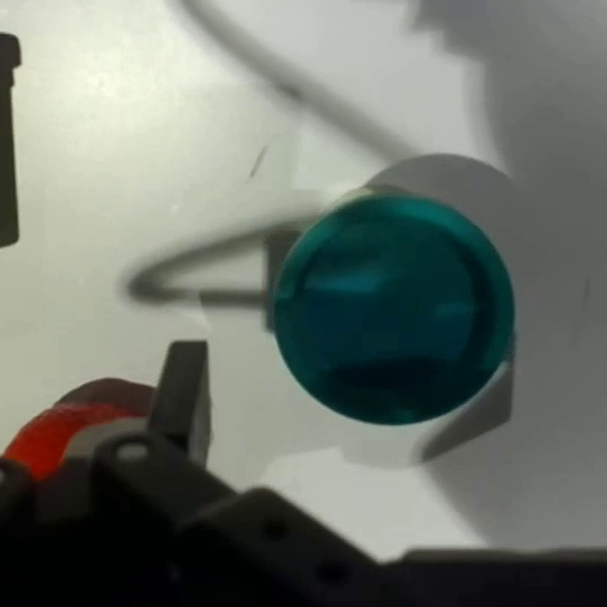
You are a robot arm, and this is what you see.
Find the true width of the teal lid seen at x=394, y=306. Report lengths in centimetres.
Approx. 5.1 centimetres
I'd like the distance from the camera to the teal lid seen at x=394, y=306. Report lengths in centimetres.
Approx. 17.6 centimetres
